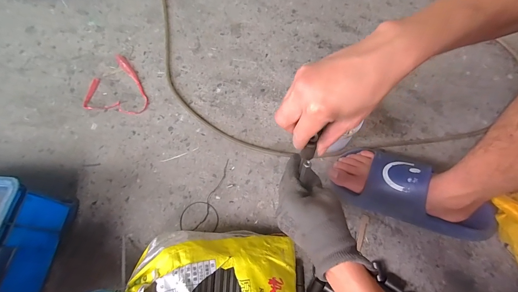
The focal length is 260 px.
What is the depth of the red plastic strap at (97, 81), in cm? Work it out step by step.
Edge pixels: (83, 100), (149, 100)
Real span ~ 16.1 cm
Span in pixels = 149 - 83 = 66 px
Distance from the camera = focal length * real span / span in pixels = 260 * 16.1 / 66 = 63.4 cm
